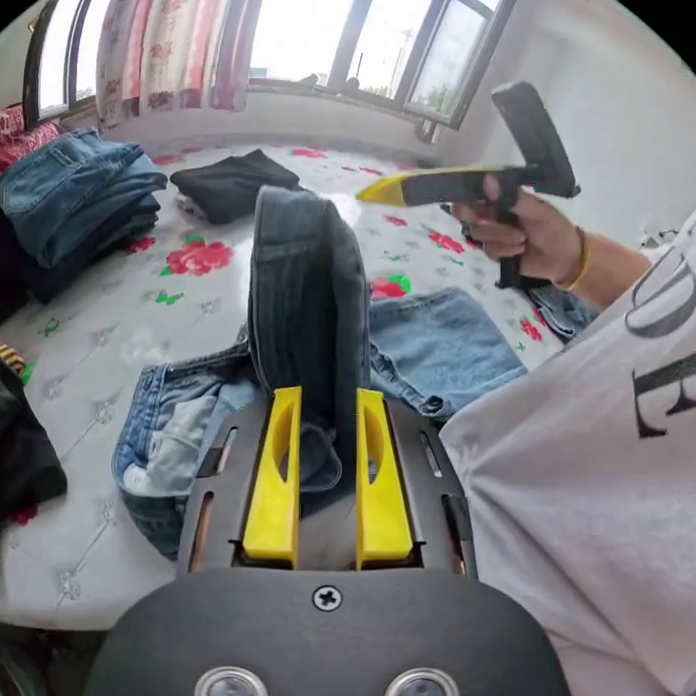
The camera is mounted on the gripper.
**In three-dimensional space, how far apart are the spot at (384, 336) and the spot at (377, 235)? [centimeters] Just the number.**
41.7

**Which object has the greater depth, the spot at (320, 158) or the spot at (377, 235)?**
spot at (320, 158)

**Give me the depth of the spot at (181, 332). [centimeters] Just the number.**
36.1

